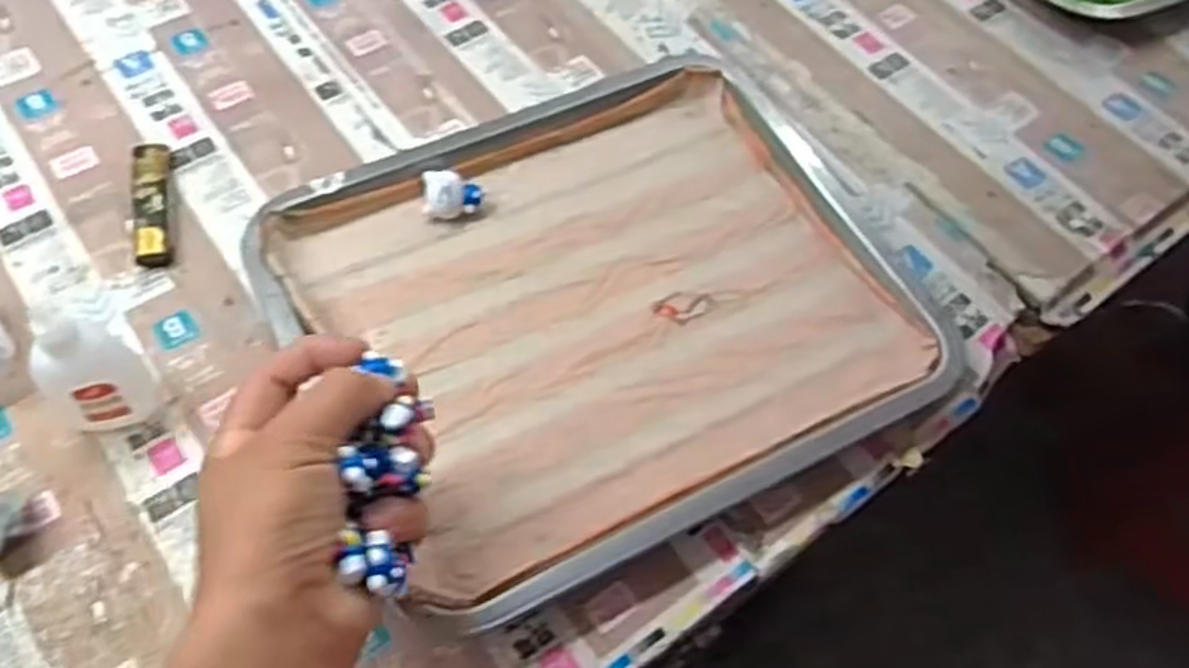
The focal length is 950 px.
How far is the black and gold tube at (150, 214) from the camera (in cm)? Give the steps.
Edges: (151, 143), (152, 269)
Physical size ≈ 7.0 cm
Size in the image = √((152 − 151)² + (269 − 143)²) = 126 px
Distance from the camera = focal length × physical size ÷ size in the image = 950 × 7.0 ÷ 126 = 52.8 cm
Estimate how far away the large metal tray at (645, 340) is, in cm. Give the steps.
Edges: (413, 599), (954, 321)
Physical size ≈ 32.8 cm
Size in the image = √((954 − 413)² + (599 − 321)²) = 608 px
Distance from the camera = focal length × physical size ÷ size in the image = 950 × 32.8 ÷ 608 = 51.2 cm
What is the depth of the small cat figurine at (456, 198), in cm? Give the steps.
Edges: (423, 194), (484, 194)
Physical size ≈ 3.5 cm
Size in the image = 484 − 423 = 61 px
Distance from the camera = focal length × physical size ÷ size in the image = 950 × 3.5 ÷ 61 = 54.5 cm
